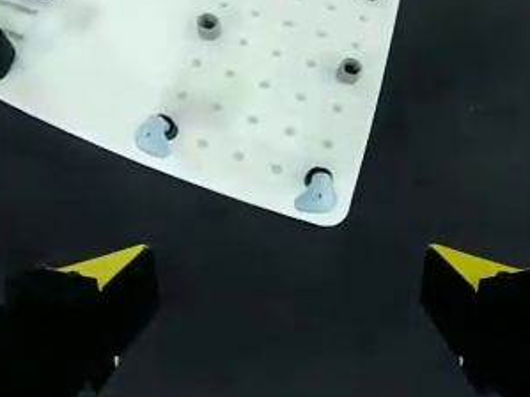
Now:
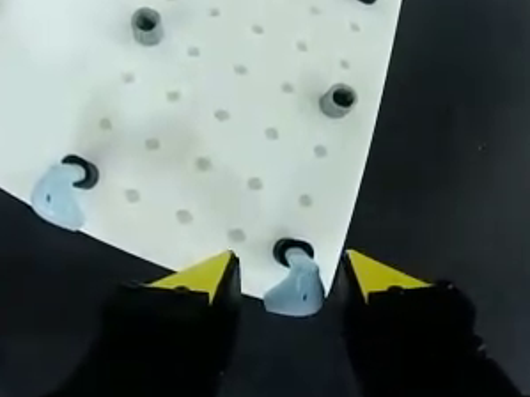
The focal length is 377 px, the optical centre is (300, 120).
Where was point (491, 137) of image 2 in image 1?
[483, 99]
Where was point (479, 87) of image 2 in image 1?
[471, 59]
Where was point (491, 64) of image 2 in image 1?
[483, 40]
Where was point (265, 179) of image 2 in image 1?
[296, 129]
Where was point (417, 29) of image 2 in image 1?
[415, 16]
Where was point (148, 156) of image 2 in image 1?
[213, 116]
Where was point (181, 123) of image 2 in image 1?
[236, 91]
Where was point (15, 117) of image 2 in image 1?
[111, 94]
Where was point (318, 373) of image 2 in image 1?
[340, 283]
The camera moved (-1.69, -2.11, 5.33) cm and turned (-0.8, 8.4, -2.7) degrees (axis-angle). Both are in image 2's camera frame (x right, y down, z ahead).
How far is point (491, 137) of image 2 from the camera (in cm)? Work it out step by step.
In image 1: (483, 99)
Lens distortion: too large to triangulate
Depth by eye ≈ 17.8 cm
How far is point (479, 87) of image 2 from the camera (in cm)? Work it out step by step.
In image 1: (471, 59)
Lens distortion: too large to triangulate
Depth by eye ≈ 18.5 cm
